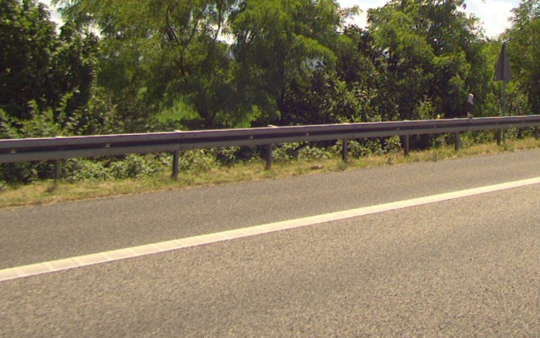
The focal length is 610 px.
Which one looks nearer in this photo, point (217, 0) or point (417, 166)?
point (417, 166)

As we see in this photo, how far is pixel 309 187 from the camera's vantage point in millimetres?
9358

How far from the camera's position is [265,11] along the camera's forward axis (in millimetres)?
14318

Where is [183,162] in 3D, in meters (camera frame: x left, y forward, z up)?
(1.70, 12.38, 0.14)

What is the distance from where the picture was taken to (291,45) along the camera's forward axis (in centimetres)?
1485

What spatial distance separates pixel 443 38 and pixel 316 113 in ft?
20.4

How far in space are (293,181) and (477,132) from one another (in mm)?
9894

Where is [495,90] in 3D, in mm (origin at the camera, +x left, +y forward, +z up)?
(-7247, 19274, 2387)

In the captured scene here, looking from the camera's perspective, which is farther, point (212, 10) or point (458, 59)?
point (458, 59)

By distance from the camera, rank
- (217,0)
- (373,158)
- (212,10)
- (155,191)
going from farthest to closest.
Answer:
(217,0), (212,10), (373,158), (155,191)

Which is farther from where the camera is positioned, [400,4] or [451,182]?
[400,4]

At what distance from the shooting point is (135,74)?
57.3 ft

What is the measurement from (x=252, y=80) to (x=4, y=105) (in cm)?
616

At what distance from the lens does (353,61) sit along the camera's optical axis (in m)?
17.8

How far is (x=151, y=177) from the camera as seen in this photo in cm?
1011

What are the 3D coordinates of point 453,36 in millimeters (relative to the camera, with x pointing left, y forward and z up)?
(-6054, 19648, 4174)

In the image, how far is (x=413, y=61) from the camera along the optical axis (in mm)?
19064

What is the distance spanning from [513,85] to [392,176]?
41.6ft

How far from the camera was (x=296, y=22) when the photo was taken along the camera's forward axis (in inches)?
660

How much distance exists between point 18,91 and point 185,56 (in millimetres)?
6473

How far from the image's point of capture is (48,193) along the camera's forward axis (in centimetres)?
853

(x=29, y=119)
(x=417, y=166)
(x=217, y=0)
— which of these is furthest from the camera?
(x=217, y=0)

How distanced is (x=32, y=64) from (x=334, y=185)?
255 inches
